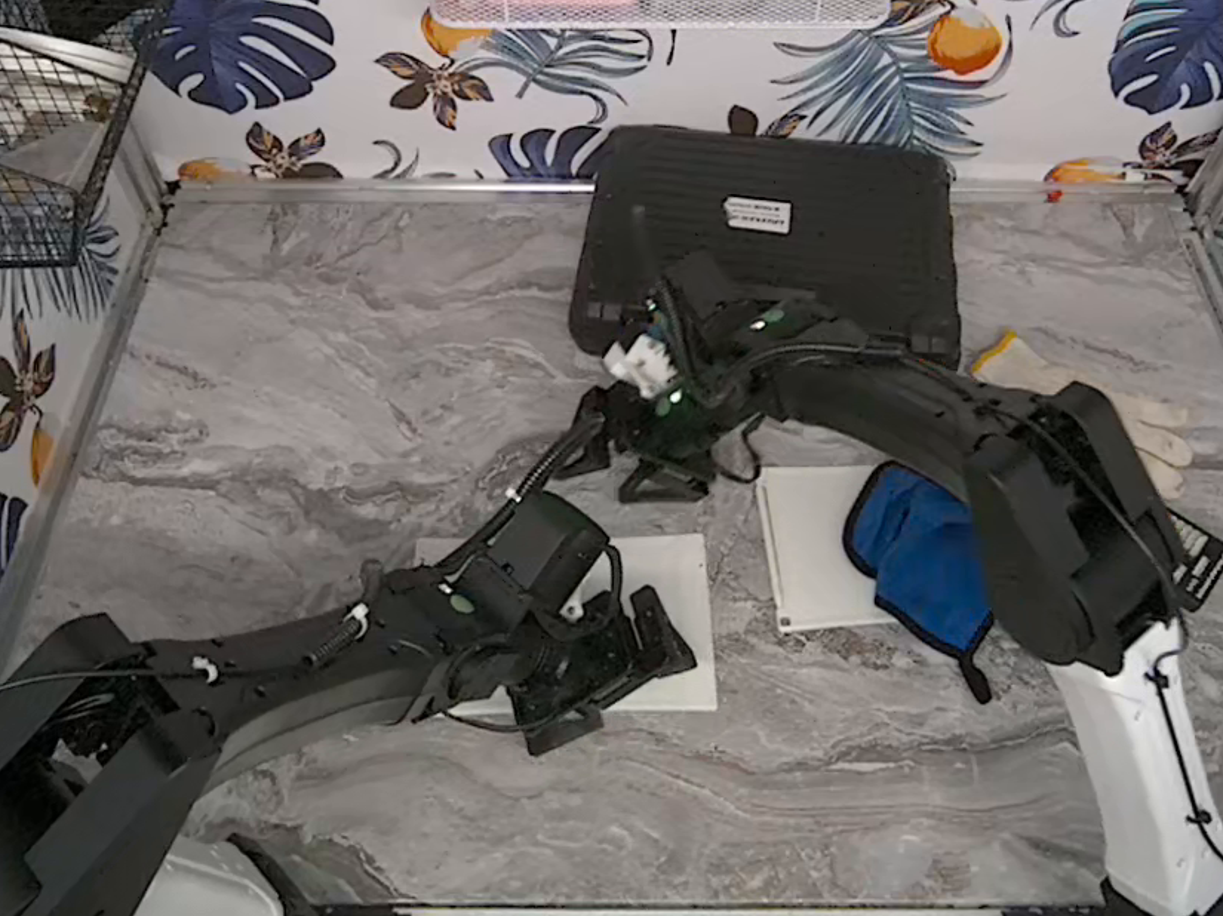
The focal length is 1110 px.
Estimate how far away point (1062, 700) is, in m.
0.619
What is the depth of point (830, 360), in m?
0.702
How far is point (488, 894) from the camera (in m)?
0.797
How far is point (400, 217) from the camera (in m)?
1.218
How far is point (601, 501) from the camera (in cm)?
99.5
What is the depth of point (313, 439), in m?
1.041
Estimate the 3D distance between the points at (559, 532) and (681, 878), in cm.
30.8
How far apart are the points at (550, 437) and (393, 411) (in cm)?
15.5
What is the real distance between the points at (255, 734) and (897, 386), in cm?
39.4
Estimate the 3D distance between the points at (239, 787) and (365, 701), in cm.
34.7
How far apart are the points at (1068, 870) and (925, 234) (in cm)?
57.5
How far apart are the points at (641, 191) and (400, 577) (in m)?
0.585
